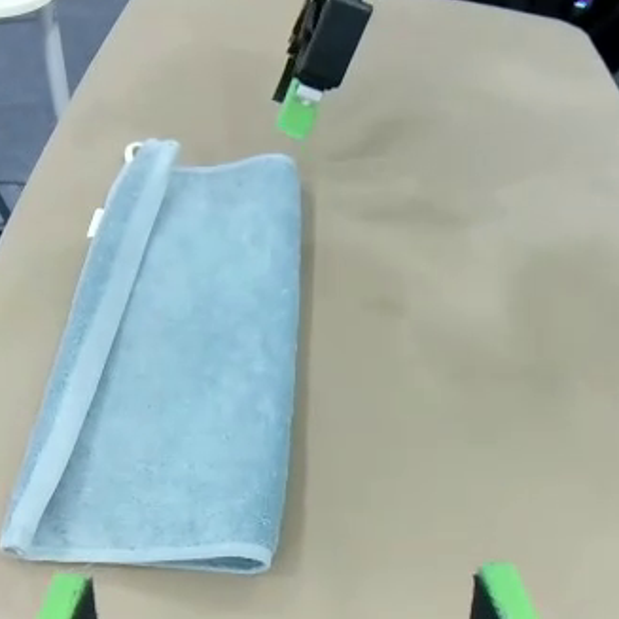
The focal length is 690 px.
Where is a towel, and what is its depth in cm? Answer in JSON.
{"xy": [158, 455], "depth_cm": 40.5}
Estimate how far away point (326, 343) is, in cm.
46.0
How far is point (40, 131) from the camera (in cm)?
200.0
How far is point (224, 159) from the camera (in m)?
0.56
